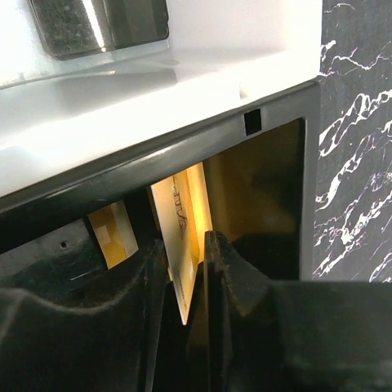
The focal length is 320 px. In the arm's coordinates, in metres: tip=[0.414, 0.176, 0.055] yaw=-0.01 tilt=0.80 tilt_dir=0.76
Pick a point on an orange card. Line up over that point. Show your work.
Orange card: at (178, 221)
Going straight down, the gripper lands at: (185, 234)
Offset right in the picture ≈ -0.003 m
Offset up in the picture ≈ 0.008 m
Picture right, in the arm's axes = (cos(yaw), sin(yaw)) = (cos(-0.01), sin(-0.01)) = (1.000, -0.010)
Picture up, in the arm's axes = (-sin(yaw), cos(yaw)) = (0.010, 1.000)
Move = offset right × picture right + offset up × picture up = -0.003 × (1.000, -0.010) + 0.008 × (0.010, 1.000) = (-0.003, 0.008) m
New position = tip + move = (0.414, 0.176) + (-0.003, 0.008) = (0.411, 0.184) m
Length of the move = √((-0.003)² + 0.008²) = 0.009 m
Lined up before moving (within 0.02 m)? 0.009 < 0.02, so yes
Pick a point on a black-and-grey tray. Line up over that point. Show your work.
Black-and-grey tray: at (145, 155)
Going straight down, the gripper lands at: (185, 234)
Offset right in the picture ≈ -0.041 m
Offset up in the picture ≈ 0.051 m
Picture right, in the arm's axes = (cos(yaw), sin(yaw)) = (cos(-0.01), sin(-0.01)) = (1.000, -0.010)
Picture up, in the arm's axes = (-sin(yaw), cos(yaw)) = (0.010, 1.000)
Move = offset right × picture right + offset up × picture up = -0.041 × (1.000, -0.010) + 0.051 × (0.010, 1.000) = (-0.040, 0.051) m
New position = tip + move = (0.414, 0.176) + (-0.040, 0.051) = (0.374, 0.227) m
Length of the move = √((-0.040)² + 0.051²) = 0.065 m
Lined up before moving (within 0.02 m)? 0.065 ≥ 0.02, so no
